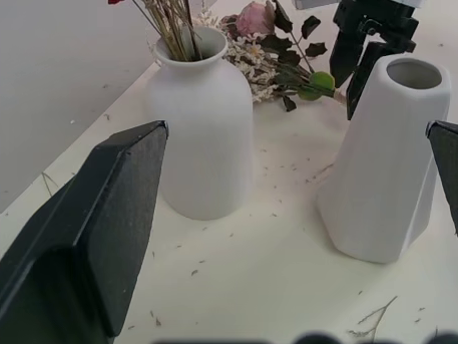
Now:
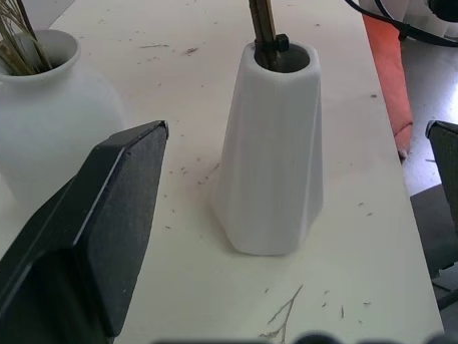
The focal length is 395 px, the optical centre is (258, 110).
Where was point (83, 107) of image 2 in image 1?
[223, 95]
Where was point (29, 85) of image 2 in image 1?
[185, 71]
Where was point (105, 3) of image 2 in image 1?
[239, 8]
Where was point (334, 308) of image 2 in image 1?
[427, 326]
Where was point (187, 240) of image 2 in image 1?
[291, 230]
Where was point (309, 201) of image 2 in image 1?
[415, 214]
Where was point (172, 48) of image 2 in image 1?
hidden
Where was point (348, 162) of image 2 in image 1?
out of view
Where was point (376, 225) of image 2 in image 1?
out of view
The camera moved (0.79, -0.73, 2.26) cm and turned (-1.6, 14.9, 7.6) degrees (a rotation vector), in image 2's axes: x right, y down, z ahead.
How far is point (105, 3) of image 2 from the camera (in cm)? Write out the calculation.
Match in image 1: (239, 8)
Lens distortion: small
With the camera's turn undone = (239, 8) rotated by (1.6, -14.9, -7.6) degrees = (117, 1)
Shift in x = 117 − 105 = 12 px
Pixels from centre = 117 − 258 = -141 px
Depth = (focal length × move right − pixels from centre × move ahead) / shift = (395 × 0.79 − (-141) × 2.26) / 12 = (312.05 − (-318.66)) / 12 = 630.71 / 12 = 52.6 cm
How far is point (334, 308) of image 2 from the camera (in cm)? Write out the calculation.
Match in image 1: (427, 326)
Lens distortion: small
With the camera's turn undone = (427, 326) rotated by (1.6, -14.9, -7.6) degrees = (337, 280)
Shift in y = 280 − 308 = -28 px
Pixels from centre = 280 − 110 = 170 px
Depth = (focal length × move down − pixels from centre × move ahead) / shift = (395 × (-0.73) − 170 × 2.26) / (-28) = (-288.35 − 384.2) / (-28) = -672.55 / (-28) = 24.0 cm
